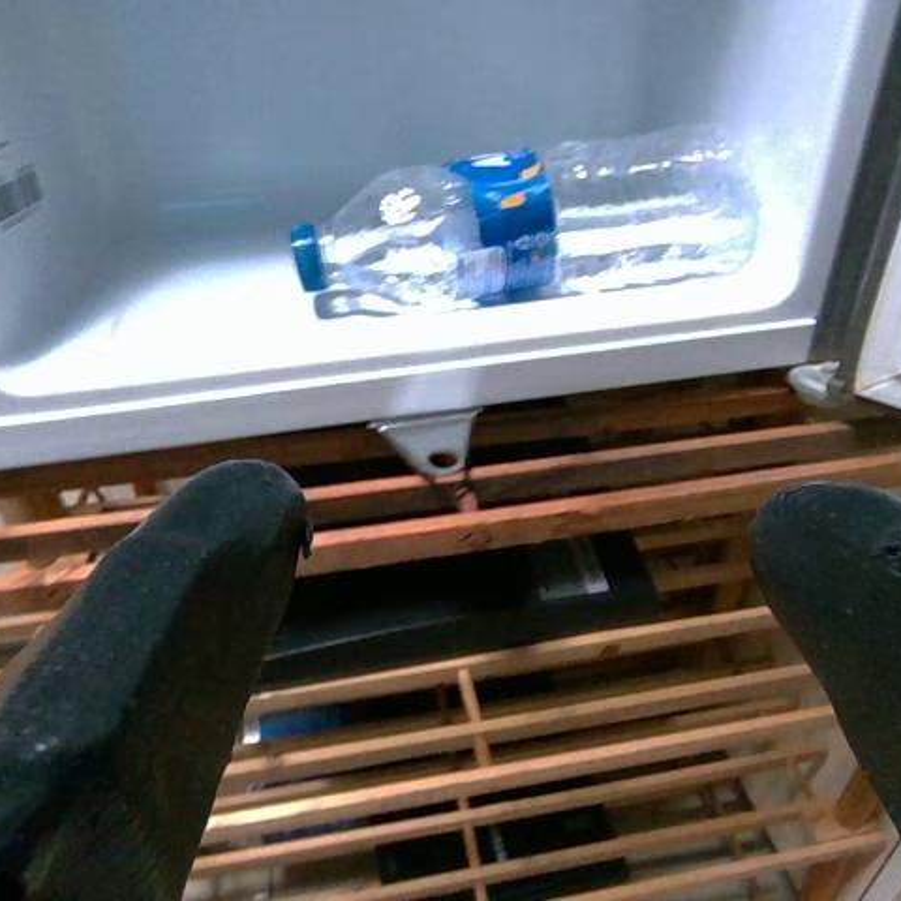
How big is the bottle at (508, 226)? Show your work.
True size ≈ 20.6 cm
Endpoints: (294, 255), (754, 193)
Apparent size = √((754 - 294)² + (255 - 193)²) = 464 px
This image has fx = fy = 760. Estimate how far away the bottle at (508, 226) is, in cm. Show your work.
Depth = focal length · true size / apparent size = 760 · 20.6 / 464 = 33.7 cm
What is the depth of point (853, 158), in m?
0.278
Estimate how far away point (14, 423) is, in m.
0.302
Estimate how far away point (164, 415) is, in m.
0.312
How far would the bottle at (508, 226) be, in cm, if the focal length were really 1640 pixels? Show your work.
Depth = focal length · true size / apparent size = 1640 · 20.6 / 464 = 72.8 cm
